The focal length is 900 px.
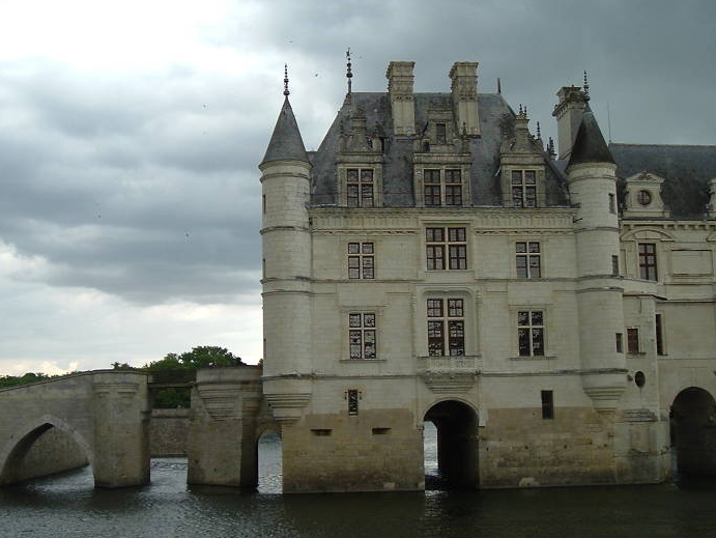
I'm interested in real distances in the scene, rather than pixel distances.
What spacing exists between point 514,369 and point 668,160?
15217mm

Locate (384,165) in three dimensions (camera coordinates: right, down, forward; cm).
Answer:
(122, -470, 4108)

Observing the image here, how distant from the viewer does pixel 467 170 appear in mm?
40292

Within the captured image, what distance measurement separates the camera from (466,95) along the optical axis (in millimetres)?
42907

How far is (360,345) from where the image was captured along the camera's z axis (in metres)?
38.9

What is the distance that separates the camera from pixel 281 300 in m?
37.8

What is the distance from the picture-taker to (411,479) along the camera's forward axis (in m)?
37.8

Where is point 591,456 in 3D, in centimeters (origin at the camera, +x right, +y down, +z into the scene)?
(1001, 805, 3883)

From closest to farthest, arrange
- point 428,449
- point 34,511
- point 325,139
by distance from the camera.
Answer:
1. point 34,511
2. point 325,139
3. point 428,449

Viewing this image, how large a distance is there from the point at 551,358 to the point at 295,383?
11.3 m

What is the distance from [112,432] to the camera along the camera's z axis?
41745mm

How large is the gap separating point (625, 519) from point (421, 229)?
1523 cm

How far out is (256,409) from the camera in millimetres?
41287

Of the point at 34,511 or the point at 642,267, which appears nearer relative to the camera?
the point at 34,511

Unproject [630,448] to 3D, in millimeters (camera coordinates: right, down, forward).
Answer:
(11775, 7745, 39098)

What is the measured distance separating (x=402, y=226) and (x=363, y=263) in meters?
2.38

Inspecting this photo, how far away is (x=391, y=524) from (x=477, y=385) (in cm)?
1041

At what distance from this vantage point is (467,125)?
42701mm

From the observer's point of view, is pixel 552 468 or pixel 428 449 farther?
pixel 428 449

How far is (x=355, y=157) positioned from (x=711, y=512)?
2015 cm

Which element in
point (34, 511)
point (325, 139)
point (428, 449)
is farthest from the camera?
point (428, 449)

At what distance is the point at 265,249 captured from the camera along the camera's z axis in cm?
3870

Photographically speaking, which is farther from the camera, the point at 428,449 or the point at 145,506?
the point at 428,449
